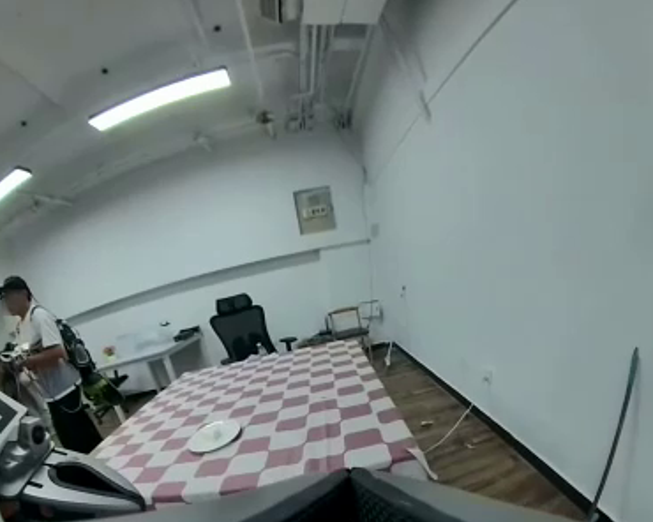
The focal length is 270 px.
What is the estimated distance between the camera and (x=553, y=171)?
801 millimetres

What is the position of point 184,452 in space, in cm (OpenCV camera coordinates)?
(-39.2, 46.8, 53.7)

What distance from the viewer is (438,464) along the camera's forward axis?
104.7 cm

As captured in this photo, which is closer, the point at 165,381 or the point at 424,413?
the point at 424,413

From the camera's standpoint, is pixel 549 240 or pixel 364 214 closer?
pixel 549 240

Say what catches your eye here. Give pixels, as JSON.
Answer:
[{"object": "person", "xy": [37, 357]}]

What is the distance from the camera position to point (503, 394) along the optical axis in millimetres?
1111

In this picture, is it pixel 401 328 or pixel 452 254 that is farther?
pixel 401 328

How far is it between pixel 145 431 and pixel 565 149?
1714mm

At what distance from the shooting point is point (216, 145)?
3.148 meters

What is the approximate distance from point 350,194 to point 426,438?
2.735 metres

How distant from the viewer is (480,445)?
3.602 feet

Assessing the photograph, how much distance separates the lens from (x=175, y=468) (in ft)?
1.546

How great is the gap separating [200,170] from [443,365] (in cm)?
331.4

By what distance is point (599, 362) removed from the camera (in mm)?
592

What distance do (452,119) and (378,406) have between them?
1.528 meters

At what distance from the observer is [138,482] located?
42.0cm

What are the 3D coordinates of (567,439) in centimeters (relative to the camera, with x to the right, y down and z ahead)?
(99.4, 66.5, 65.8)
